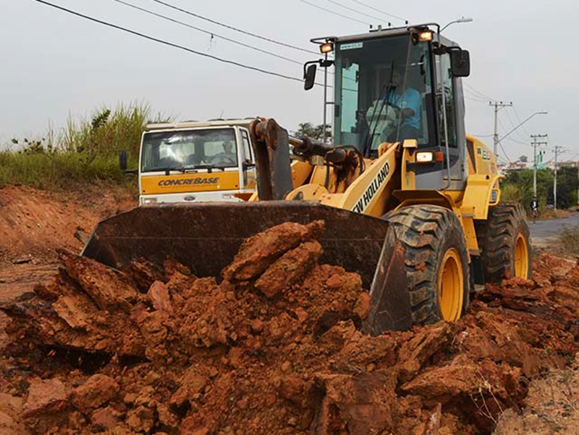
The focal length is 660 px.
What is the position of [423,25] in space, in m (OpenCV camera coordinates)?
(1.30, -1.86, 6.38)

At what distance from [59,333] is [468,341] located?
2645 mm

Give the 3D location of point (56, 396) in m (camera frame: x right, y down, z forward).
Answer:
(-1.28, 0.98, 3.60)

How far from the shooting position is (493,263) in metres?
7.33

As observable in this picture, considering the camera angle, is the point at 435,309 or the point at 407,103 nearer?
the point at 435,309

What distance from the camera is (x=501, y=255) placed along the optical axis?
729cm

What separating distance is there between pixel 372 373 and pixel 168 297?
57.8 inches

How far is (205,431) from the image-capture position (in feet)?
11.1

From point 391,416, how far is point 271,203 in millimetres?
1709

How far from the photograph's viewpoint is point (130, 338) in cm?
404

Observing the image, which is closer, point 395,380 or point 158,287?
point 395,380

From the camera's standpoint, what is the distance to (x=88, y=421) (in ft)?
11.6

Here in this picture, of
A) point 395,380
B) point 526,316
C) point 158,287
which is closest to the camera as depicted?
point 395,380

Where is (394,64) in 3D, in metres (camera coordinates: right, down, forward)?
(1.05, -1.52, 6.55)

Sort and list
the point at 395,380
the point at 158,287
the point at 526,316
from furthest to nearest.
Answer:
the point at 526,316 → the point at 158,287 → the point at 395,380

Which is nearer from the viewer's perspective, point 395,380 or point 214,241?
point 395,380

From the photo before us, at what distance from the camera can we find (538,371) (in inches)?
181

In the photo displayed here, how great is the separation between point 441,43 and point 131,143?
13.0m

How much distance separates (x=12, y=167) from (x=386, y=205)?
38.7ft

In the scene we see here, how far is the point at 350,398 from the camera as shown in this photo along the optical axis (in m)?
3.25

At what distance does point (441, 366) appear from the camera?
376 centimetres

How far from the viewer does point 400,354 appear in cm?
382

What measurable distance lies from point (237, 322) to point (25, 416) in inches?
49.6
